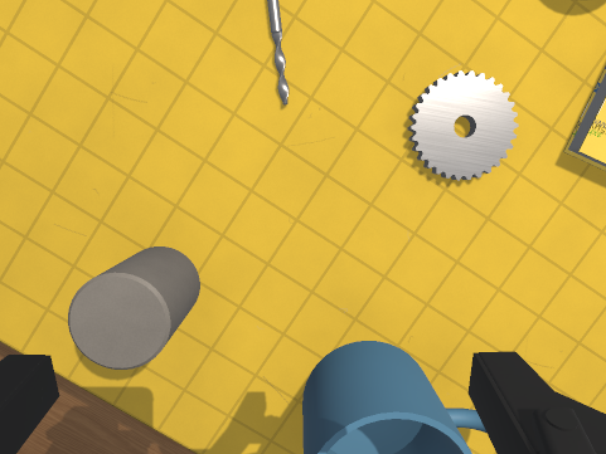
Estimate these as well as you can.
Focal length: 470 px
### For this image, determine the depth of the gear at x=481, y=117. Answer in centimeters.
25 centimeters.

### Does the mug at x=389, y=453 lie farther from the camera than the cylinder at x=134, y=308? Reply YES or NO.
YES.

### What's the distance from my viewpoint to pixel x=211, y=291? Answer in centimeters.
27 centimeters.

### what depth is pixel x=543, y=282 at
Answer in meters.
0.27 meters.

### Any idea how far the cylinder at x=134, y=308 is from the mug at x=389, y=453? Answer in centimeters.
18 centimeters.

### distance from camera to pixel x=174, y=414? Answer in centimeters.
28 centimeters.

